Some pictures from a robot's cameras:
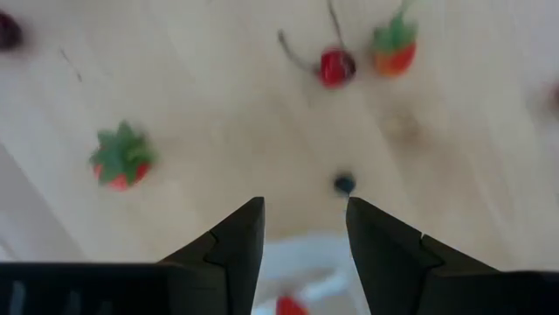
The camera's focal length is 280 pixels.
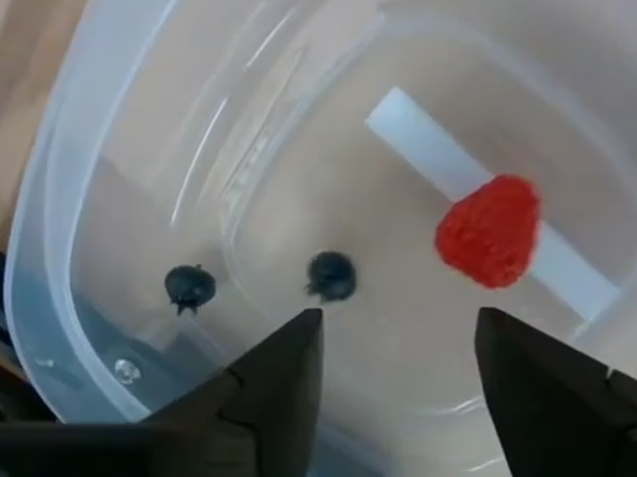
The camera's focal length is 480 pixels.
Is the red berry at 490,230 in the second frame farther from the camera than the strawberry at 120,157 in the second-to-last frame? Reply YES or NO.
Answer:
NO.
